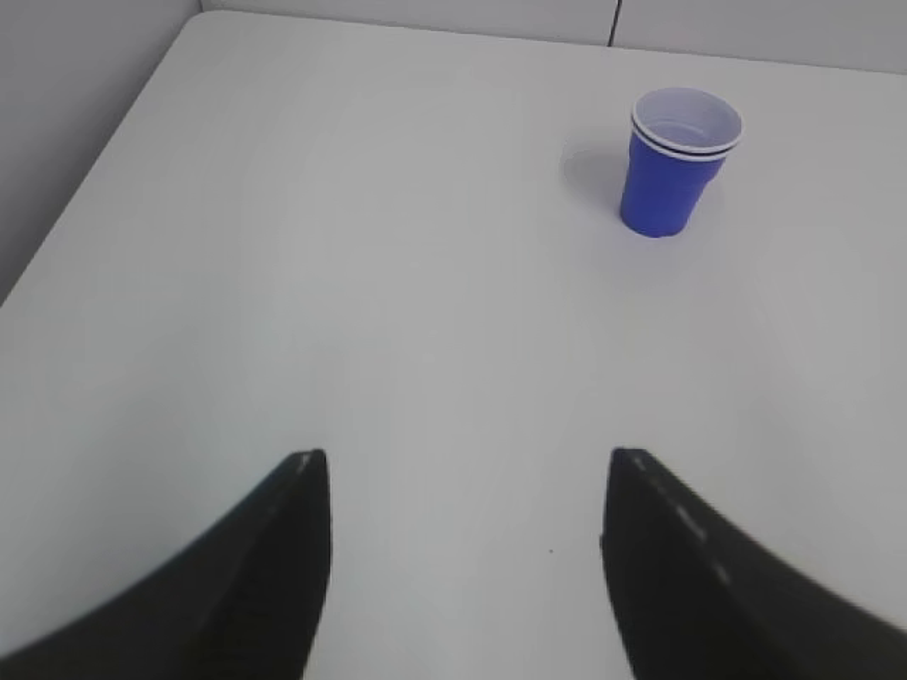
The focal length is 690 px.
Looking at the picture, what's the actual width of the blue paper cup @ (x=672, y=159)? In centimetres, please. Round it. 6
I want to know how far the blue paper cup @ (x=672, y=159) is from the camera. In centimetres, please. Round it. 46
